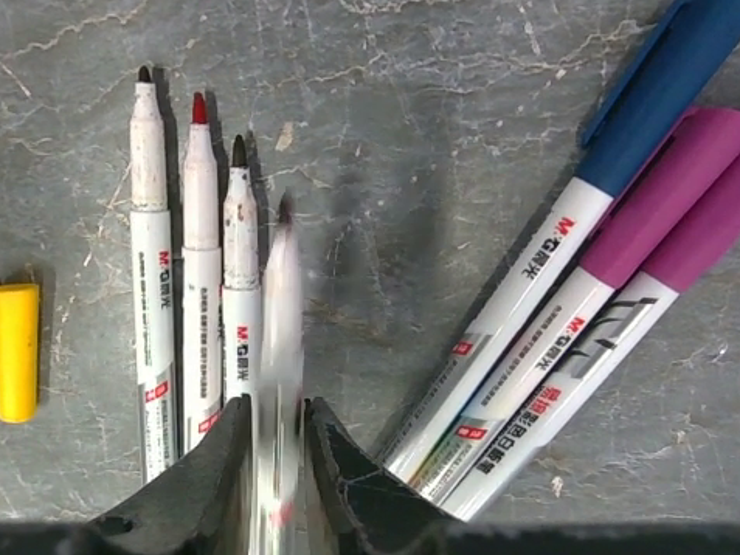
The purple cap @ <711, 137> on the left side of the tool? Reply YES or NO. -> NO.
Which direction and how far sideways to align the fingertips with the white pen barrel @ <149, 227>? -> 3 cm left.
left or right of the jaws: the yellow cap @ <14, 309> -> Left.
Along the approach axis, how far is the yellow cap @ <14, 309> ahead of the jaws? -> 3 cm.
